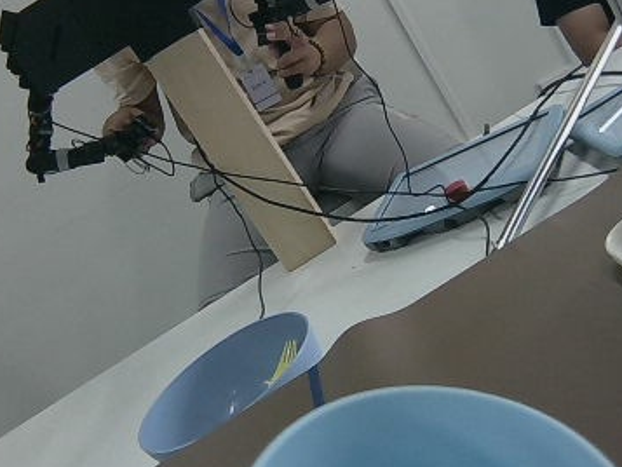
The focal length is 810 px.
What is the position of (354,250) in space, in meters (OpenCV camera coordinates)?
(0.065, 0.024, 1.202)

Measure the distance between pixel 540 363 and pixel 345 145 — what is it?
3.540ft

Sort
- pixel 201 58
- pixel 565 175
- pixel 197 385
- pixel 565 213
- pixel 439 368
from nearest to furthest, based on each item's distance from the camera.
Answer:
pixel 439 368 → pixel 565 213 → pixel 197 385 → pixel 565 175 → pixel 201 58

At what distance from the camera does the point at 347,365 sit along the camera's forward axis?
65.4 centimetres

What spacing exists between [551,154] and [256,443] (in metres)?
0.533

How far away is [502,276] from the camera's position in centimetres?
63.3

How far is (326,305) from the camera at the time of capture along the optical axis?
1080 millimetres

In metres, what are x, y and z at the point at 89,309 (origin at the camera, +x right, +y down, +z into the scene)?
(-0.681, 0.232, 2.576)

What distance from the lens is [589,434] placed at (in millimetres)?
427

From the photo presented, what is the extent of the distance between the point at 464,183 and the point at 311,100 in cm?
66.4

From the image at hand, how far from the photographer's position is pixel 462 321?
611 mm

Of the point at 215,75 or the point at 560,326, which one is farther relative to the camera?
the point at 215,75

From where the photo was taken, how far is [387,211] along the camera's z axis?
1.171 metres

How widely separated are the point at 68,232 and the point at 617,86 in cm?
183.2

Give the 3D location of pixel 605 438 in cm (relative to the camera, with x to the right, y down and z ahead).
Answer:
(15.3, 10.6, 41.8)

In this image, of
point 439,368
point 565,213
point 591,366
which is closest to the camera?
point 591,366

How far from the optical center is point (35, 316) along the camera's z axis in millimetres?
2566

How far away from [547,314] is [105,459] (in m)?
0.712

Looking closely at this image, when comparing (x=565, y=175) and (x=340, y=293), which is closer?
(x=565, y=175)

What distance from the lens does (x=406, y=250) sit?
107.9 cm

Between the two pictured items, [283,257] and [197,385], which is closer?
[197,385]

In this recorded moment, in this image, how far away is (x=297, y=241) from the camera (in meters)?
1.272

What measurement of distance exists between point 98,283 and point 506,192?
1812 millimetres
